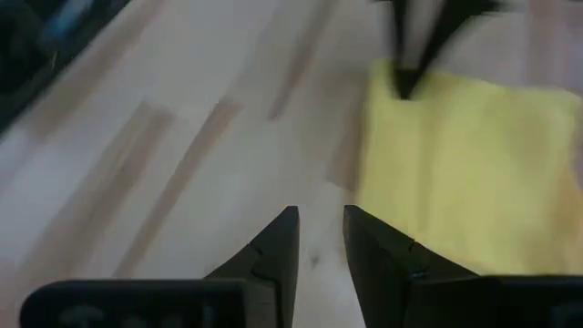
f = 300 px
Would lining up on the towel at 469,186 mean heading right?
Yes.
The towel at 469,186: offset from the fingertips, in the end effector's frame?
Right by 0.125 m, down by 0.038 m, forward by 0.108 m.
